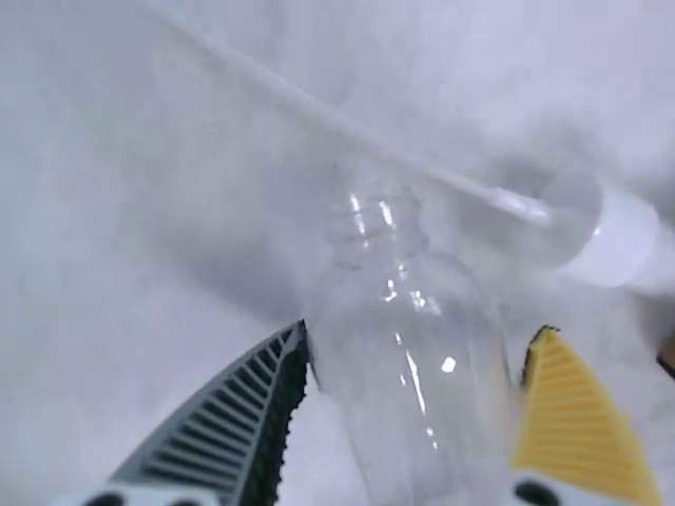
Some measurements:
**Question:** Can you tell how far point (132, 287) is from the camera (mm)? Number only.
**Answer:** 126

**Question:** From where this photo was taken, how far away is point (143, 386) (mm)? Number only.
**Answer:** 137

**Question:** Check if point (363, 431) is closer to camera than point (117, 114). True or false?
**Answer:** false

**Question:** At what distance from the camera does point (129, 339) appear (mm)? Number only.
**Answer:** 131

